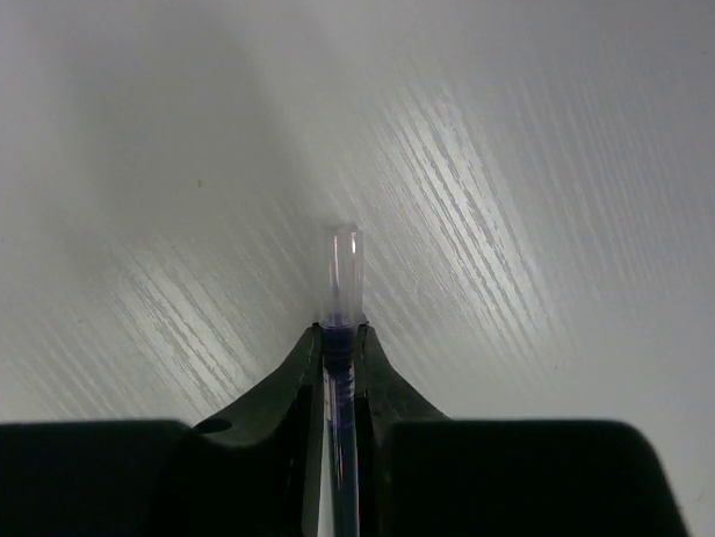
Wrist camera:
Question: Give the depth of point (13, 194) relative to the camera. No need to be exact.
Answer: 132 millimeters.

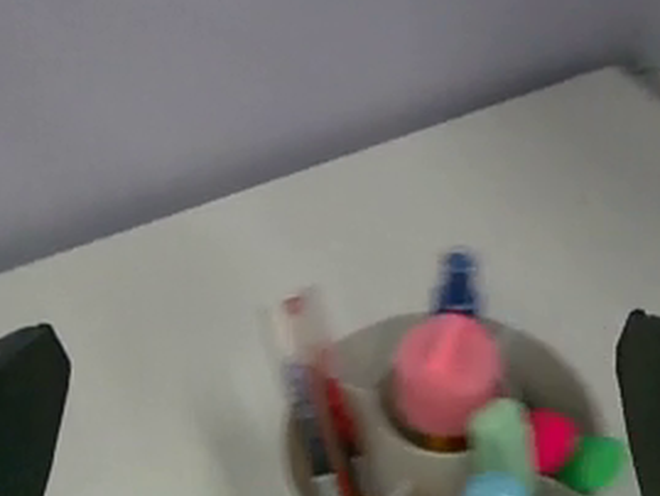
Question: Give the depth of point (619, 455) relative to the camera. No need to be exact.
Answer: 383 millimeters.

